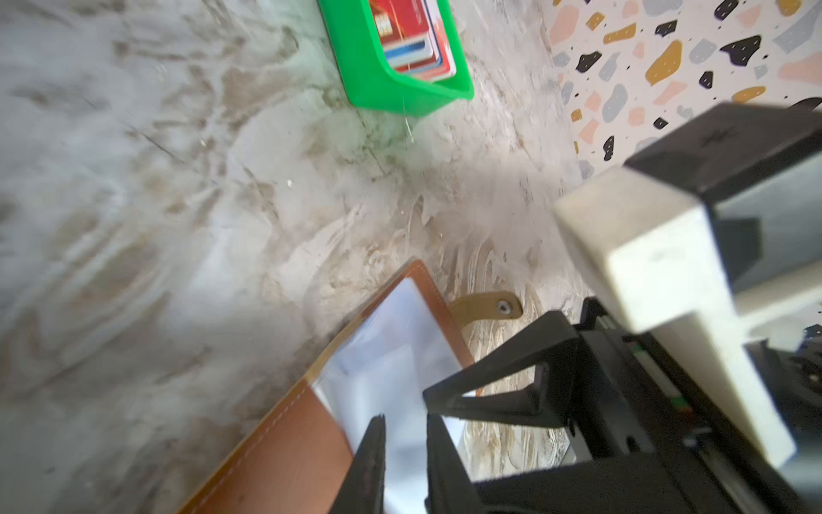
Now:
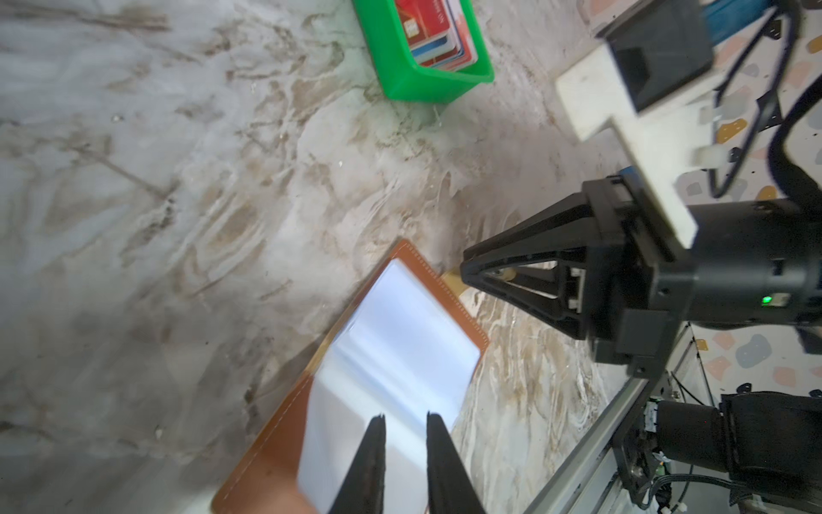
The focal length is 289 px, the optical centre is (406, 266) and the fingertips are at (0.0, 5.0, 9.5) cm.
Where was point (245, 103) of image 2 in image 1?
[145, 91]
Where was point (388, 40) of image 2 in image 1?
[357, 37]
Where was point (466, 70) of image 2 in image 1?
[444, 82]
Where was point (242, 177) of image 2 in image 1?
[134, 199]
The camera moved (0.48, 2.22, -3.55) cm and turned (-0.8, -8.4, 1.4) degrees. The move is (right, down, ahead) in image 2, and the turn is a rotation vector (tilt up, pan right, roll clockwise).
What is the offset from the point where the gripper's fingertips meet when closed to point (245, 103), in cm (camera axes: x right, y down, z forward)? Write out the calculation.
In image 1: (145, 91)
Lens distortion: small
Corrected for the turn = (145, 91) rotated by (0.8, 8.4, -1.4) degrees = (208, 110)
Disparity in x = 208 - 245 = -37 px
Pixels from centre = 208 - 406 = -198 px
Depth = (focal length · move right - pixels from centre · move ahead) / disparity = (289 · 0.48 - (-198) · (-3.55)) / (-37) = (138.72 - 702.9) / (-37) = -564.18 / (-37) = 15.2 cm
Right of the camera ≈ -8.5 cm
Down from the camera ≈ -8.1 cm
Offset = (right, down, depth) - fingertips = (-8.5, -8.1, 15.2) - (0.0, 5.0, 9.5) = (-8.5, -13.1, 5.7) cm
Would closing now pinch that exact spot? no
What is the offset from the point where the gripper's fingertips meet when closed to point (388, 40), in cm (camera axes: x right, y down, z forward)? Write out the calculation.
In image 1: (357, 37)
Lens distortion: small
Corrected for the turn = (357, 37) rotated by (0.8, 8.4, -1.4) degrees = (394, 35)
Disparity in x = 394 - 388 = 6 px, too small to triangulate
Estimated depth ≈ 19.0 cm
Right of the camera ≈ -1.2 cm
Down from the camera ≈ -13.9 cm
Offset = (right, down, depth) - fingertips = (-1.2, -13.9, 19.0) - (0.0, 5.0, 9.5) = (-1.2, -18.9, 9.5) cm
Would closing now pinch that exact spot? no
